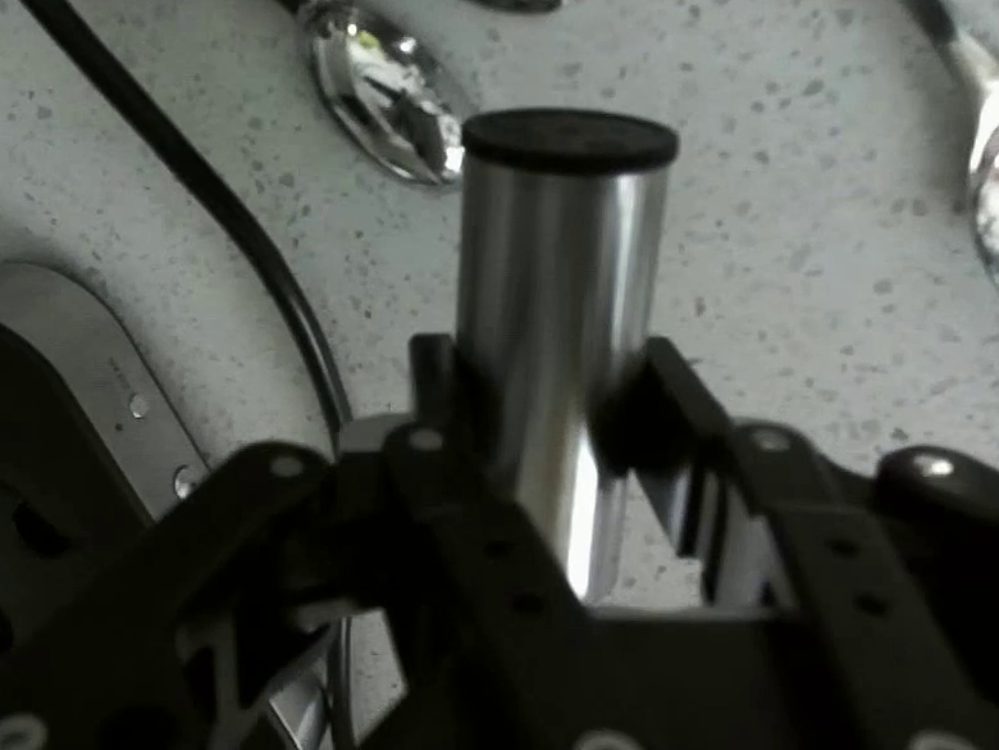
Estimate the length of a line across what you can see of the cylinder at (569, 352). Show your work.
Real size ~ 2.9 cm
Endpoints: (455, 336), (640, 363)
Size in pixels = sqrt((640 - 455)**2 + (363 - 336)**2) = 187 px
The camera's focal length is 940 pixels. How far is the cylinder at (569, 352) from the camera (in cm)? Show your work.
Depth = focal length * real size / size in pixels = 940 * 2.9 / 187 = 14.6 cm
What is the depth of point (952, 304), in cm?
18.3
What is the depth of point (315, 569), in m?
0.12
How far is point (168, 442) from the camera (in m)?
0.25
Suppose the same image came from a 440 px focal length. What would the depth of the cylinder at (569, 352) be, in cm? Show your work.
Depth = focal length * real size / size in pixels = 440 * 2.9 / 187 = 6.8 cm
